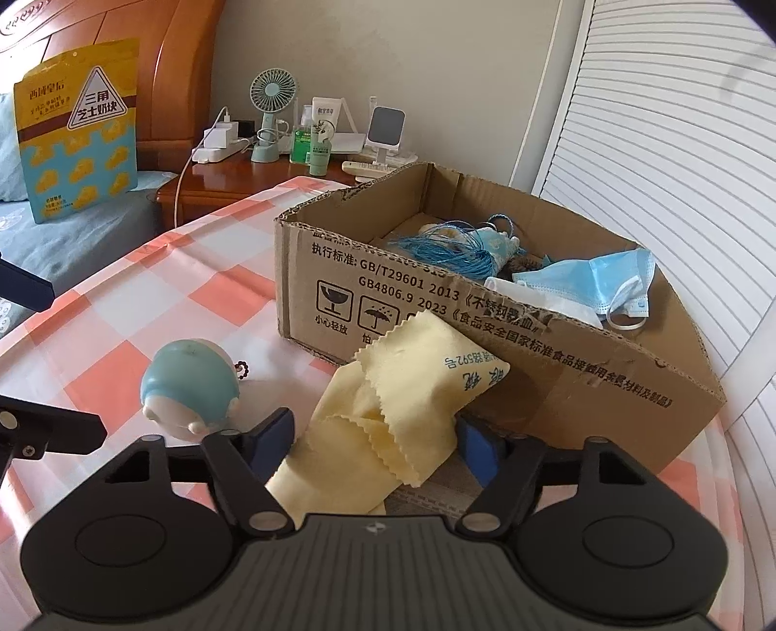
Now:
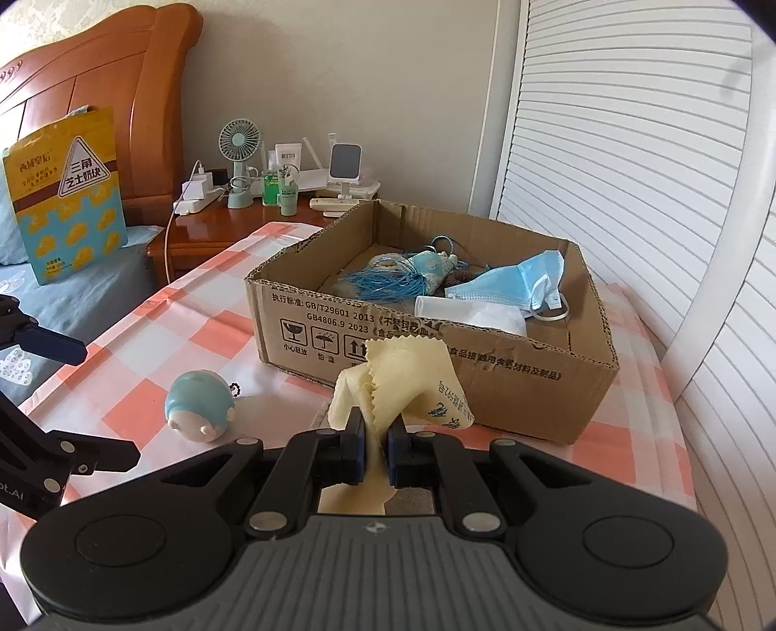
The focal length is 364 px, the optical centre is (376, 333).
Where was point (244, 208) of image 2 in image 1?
[268, 163]
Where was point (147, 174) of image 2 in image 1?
[168, 116]
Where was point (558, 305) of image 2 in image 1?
[643, 313]
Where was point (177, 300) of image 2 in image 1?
[180, 247]
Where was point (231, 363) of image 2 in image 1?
[239, 332]
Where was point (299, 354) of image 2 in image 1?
[336, 332]
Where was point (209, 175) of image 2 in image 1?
[235, 124]
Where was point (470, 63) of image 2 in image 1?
[526, 48]
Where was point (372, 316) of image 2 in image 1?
[457, 292]
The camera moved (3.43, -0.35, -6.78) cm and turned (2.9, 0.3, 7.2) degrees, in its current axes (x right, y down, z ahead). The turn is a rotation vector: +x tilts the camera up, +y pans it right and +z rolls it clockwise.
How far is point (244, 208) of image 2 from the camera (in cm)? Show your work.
In image 1: (268, 163)
Lens distortion: too large to triangulate
Depth by eye ≈ 76.9 cm
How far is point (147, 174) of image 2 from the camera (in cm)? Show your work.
In image 1: (168, 116)
Lens distortion: too large to triangulate
Depth by eye ≈ 68.7 cm
